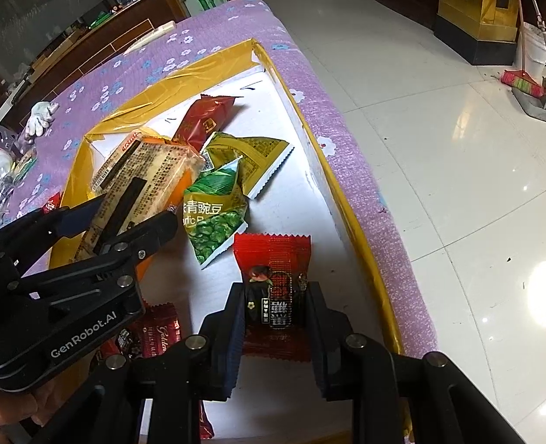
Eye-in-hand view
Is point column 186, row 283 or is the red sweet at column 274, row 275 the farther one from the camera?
Point column 186, row 283.
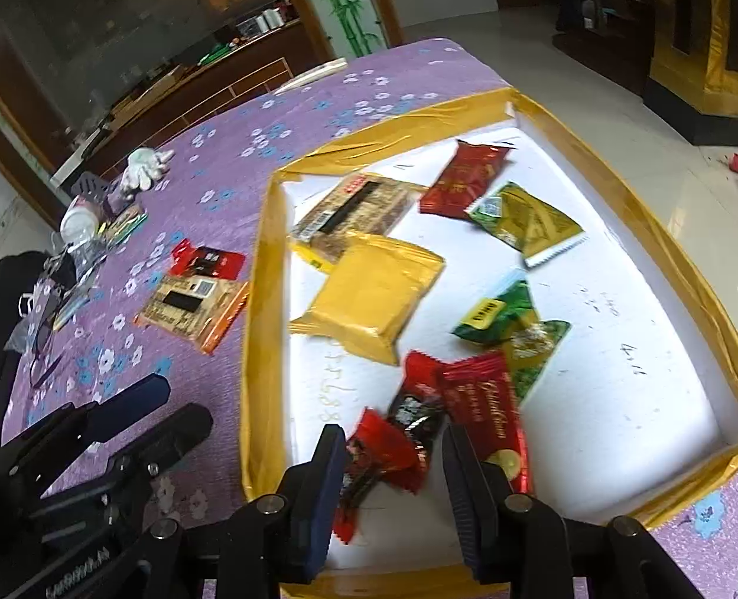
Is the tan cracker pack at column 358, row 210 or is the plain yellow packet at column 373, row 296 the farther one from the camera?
The tan cracker pack.
